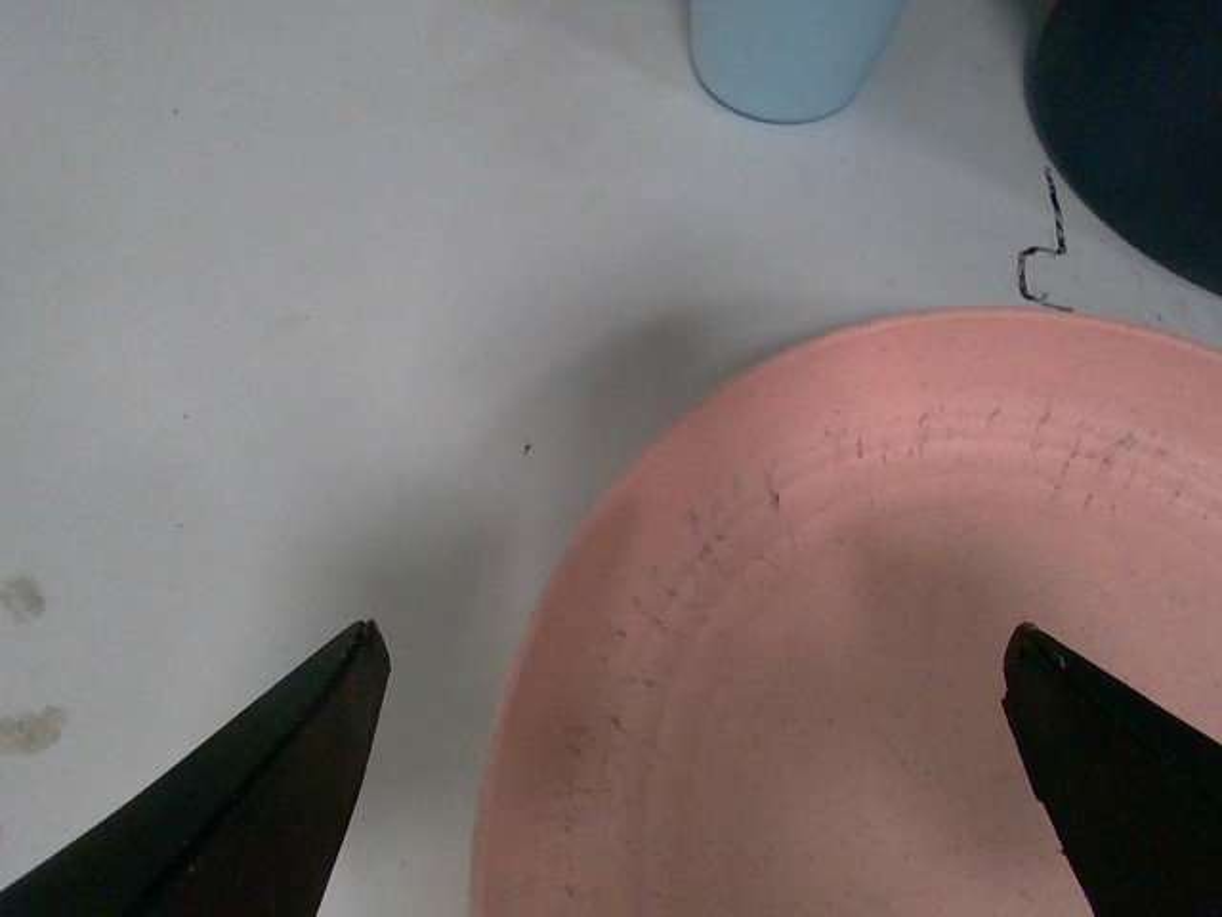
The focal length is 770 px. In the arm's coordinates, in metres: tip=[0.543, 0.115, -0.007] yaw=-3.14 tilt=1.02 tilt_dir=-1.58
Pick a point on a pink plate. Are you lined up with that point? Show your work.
Pink plate: at (898, 633)
Going straight down, the gripper lands at: (642, 714)
Offset right in the picture ≈ 0.058 m
Offset up in the picture ≈ 0.020 m
Picture right, in the arm's axes = (cos(yaw), sin(yaw)) = (cos(-3.14), sin(-3.14)) = (-1.000, -0.002)
Picture up, in the arm's axes = (-sin(yaw), cos(yaw)) = (0.002, -1.000)
Move = offset right × picture right + offset up × picture up = 0.058 × (-1.000, -0.002) + 0.020 × (0.002, -1.000) = (-0.058, -0.020) m
New position = tip + move = (0.543, 0.115) + (-0.058, -0.020) = (0.485, 0.095) m
Distance to move = √((-0.058)² + (-0.020)²) = 0.061 m
Lined up (within 0.02 m)? 0.061 ≥ 0.02, so no
